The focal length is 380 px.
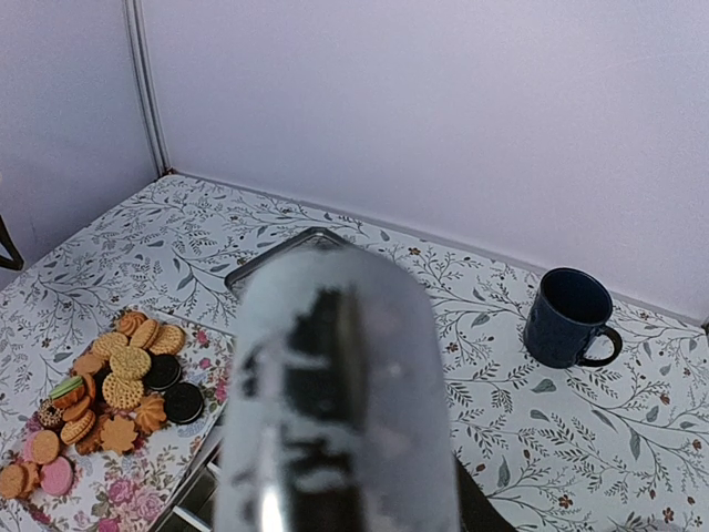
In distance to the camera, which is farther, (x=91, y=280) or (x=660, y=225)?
(x=91, y=280)

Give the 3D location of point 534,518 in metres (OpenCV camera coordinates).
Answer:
(0.159, 0.227, 0.258)

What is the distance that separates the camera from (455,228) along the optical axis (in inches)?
22.86

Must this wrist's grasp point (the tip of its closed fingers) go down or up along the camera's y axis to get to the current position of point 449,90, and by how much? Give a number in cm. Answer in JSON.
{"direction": "up", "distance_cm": 28.7}

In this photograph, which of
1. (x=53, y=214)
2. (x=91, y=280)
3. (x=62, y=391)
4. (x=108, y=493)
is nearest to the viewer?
(x=108, y=493)

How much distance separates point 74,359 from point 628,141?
768mm

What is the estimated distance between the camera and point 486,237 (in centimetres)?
56.3

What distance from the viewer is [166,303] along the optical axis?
470 millimetres

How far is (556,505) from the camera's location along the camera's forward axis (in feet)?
0.86

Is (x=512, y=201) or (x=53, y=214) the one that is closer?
(x=512, y=201)

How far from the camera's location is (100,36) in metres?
0.56

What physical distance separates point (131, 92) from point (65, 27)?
8.91 inches

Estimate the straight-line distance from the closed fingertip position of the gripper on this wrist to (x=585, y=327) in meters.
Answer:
0.33

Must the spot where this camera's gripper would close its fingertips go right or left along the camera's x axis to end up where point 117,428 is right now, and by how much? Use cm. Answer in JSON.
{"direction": "left", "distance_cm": 23.9}

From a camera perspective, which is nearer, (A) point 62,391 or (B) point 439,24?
(A) point 62,391

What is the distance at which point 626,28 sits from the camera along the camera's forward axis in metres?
0.31

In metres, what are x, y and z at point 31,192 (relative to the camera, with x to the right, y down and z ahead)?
(-0.641, -0.141, 0.545)

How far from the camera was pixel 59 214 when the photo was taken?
0.62 meters

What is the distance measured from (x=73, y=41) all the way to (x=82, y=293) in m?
0.51

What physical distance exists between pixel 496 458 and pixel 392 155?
1.437 ft

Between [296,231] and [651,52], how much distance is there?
0.57m

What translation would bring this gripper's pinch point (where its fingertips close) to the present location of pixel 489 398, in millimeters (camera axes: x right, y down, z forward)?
(138, 89, 269)

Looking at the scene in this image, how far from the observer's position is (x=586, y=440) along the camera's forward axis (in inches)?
12.23

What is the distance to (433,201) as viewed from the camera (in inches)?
22.55

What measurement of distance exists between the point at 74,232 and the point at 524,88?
881mm

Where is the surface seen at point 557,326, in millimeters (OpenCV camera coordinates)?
(208, 65, 349)

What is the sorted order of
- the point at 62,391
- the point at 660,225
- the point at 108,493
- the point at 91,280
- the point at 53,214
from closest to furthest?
1. the point at 108,493
2. the point at 62,391
3. the point at 660,225
4. the point at 91,280
5. the point at 53,214
